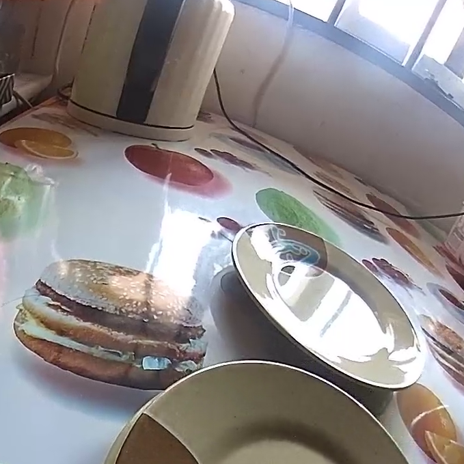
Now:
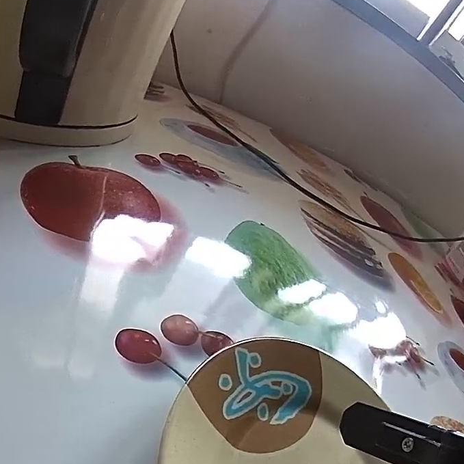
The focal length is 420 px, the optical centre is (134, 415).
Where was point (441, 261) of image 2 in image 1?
[439, 244]
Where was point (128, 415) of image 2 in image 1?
[202, 248]
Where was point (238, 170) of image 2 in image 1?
[266, 165]
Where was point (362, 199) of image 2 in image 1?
[368, 195]
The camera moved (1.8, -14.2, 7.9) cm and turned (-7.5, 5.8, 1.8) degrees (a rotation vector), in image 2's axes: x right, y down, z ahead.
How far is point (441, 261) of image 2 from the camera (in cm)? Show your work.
Same point in image 1: (439, 244)
Lens distortion: too large to triangulate
Estimated depth ≈ 41.9 cm
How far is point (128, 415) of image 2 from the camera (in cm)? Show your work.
Same point in image 1: (202, 248)
Lens distortion: too large to triangulate
Estimated depth ≈ 16.3 cm
